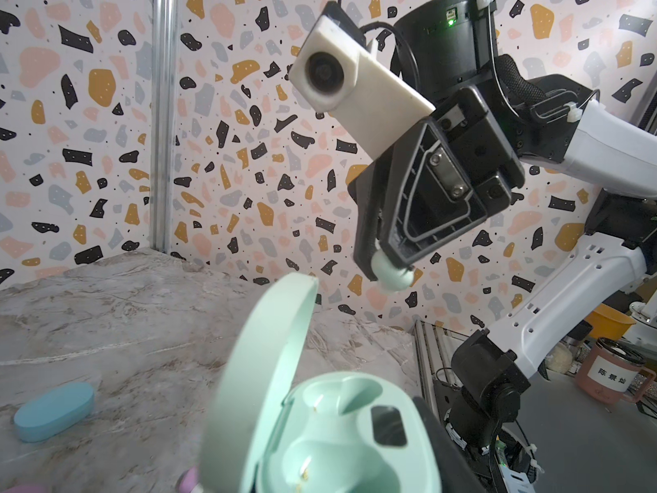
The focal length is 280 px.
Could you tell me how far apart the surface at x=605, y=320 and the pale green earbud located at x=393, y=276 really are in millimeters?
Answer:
That's roughly 898 mm.
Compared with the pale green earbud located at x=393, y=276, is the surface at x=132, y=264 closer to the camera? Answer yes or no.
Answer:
no
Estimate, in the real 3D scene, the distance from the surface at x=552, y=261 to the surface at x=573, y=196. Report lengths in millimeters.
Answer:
Straight line: 145 mm.
